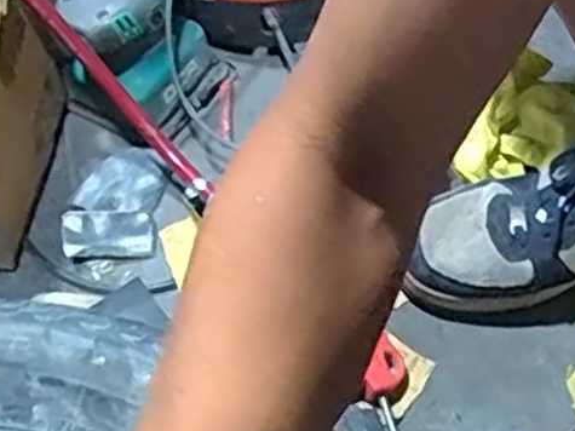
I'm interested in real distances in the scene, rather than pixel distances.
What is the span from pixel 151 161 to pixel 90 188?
0.05 metres

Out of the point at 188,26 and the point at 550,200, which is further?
the point at 188,26

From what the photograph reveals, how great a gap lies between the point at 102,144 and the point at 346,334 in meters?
0.43

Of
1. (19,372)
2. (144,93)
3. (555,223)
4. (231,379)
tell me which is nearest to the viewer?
(231,379)

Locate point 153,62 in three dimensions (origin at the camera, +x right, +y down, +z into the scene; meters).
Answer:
(-0.102, -0.117, 0.652)

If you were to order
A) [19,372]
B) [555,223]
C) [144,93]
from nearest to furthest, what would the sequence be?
[19,372]
[555,223]
[144,93]

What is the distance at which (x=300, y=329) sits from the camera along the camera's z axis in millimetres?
304

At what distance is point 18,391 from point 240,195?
197 mm

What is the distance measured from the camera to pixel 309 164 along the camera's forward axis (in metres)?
0.30

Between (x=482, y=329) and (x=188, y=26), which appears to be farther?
(x=188, y=26)

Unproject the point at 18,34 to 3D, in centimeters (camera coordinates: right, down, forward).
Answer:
(-18.6, -12.5, 59.9)

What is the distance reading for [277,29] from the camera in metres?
0.71

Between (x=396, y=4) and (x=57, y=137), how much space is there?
485 millimetres

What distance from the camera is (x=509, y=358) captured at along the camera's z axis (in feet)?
1.93

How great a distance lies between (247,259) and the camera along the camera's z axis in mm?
303

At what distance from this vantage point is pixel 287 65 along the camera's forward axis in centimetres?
74.7

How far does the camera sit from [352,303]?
1.032 ft

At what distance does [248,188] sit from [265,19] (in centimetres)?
41.9

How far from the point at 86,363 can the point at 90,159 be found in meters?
0.28

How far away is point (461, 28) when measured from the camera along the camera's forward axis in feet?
0.86

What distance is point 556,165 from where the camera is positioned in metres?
0.59

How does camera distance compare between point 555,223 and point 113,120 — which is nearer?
point 555,223

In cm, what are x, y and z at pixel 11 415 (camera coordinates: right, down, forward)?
(-13.8, 10.0, 43.7)
